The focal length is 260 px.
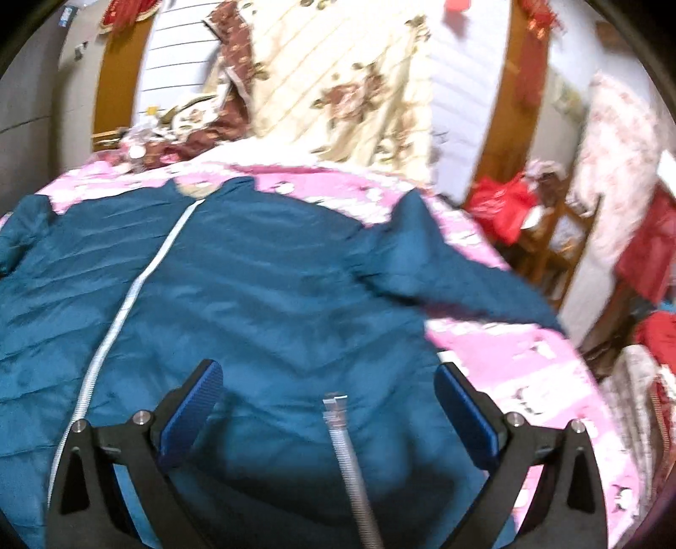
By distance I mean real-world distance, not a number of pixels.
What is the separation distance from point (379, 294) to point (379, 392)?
0.388 ft

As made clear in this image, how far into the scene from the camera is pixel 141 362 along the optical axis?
5.13 inches

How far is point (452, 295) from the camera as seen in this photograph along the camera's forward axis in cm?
26.3

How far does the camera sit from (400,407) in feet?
0.510

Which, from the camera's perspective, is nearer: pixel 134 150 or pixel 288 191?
pixel 288 191

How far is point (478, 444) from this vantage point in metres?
0.063

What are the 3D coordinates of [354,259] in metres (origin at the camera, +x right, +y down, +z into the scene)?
(0.032, -0.034, 0.295)

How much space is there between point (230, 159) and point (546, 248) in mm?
1151

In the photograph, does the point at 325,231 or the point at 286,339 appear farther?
the point at 325,231

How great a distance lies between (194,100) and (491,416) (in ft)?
3.759

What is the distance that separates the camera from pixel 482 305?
0.916ft

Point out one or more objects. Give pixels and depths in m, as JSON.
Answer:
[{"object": "pink bed cover", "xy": [499, 351], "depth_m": 0.252}, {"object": "teal quilted jacket", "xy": [262, 270], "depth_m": 0.254}, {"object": "pocket zip", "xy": [338, 422], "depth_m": 0.143}, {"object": "floral quilt", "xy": [338, 93], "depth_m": 0.759}]

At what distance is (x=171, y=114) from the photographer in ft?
2.229

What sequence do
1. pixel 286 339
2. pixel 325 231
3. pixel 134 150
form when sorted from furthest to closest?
pixel 134 150 > pixel 325 231 > pixel 286 339

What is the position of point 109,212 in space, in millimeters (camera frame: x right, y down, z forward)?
(-336, -119, 282)

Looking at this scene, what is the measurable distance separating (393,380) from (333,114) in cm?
95.3

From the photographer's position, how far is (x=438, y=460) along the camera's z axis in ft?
0.411

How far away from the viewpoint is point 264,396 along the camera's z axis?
14.1 centimetres
